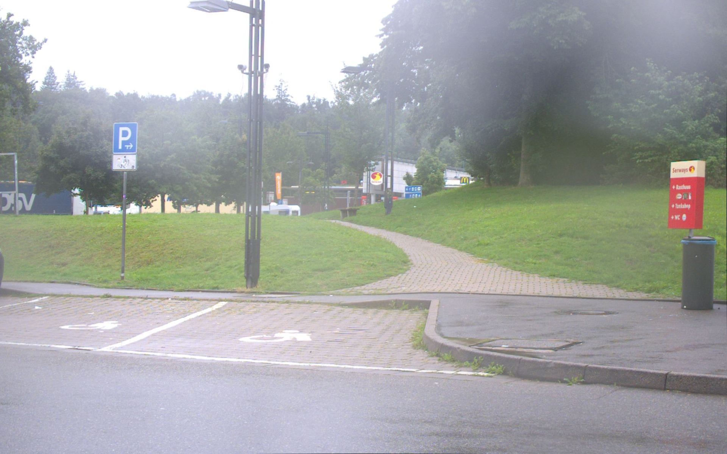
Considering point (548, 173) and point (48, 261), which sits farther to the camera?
point (548, 173)

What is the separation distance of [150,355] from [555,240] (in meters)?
16.0

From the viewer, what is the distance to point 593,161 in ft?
163

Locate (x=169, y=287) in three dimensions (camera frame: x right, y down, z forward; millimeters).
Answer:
(-3566, 1200, 24112)

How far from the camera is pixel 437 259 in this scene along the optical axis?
2691 centimetres

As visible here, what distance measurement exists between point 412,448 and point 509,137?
4198 cm

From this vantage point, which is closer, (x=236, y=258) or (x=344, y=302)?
(x=344, y=302)

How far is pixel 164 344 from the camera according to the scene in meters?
15.5

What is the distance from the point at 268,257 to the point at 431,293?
154 inches

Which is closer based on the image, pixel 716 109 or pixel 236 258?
pixel 236 258

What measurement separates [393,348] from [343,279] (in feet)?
30.8

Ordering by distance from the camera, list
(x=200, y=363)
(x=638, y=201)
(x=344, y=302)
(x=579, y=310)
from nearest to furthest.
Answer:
(x=200, y=363) → (x=579, y=310) → (x=344, y=302) → (x=638, y=201)

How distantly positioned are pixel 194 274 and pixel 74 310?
19.9 ft

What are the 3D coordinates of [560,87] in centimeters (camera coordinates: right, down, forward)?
(728, -492, 4750)

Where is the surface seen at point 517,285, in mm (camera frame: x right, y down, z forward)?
(2640, 1051, 21893)

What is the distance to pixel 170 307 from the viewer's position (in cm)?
2044

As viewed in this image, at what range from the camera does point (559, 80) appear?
5021 cm

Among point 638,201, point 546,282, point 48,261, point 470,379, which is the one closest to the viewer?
point 470,379

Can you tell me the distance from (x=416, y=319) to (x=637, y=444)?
366 inches

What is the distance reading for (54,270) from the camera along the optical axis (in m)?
28.7

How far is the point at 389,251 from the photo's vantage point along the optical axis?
2701cm

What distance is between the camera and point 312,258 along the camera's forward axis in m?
25.9

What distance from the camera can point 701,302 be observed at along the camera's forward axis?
683 inches
